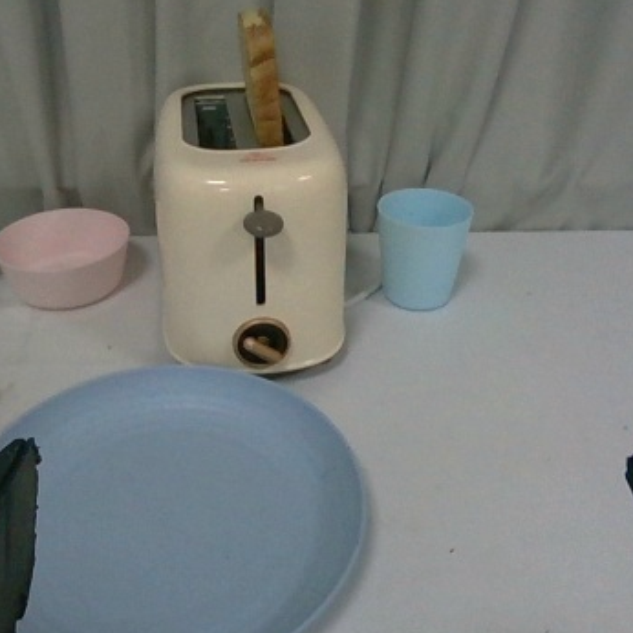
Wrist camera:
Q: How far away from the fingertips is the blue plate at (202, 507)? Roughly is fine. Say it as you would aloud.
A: three hundred forty-six millimetres
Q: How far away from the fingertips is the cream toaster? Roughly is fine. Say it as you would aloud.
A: three hundred fifty-nine millimetres
